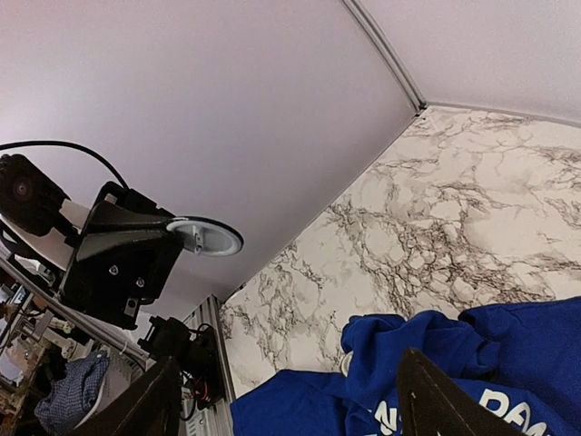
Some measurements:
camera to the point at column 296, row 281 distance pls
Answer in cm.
About 58.0 cm.
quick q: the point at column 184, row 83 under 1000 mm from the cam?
Yes.
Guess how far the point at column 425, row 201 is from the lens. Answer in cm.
About 48.7 cm.
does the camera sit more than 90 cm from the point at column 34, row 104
No.
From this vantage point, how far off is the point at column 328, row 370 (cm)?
About 39.4 cm.
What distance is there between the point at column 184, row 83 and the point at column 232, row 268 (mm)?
About 443 mm.
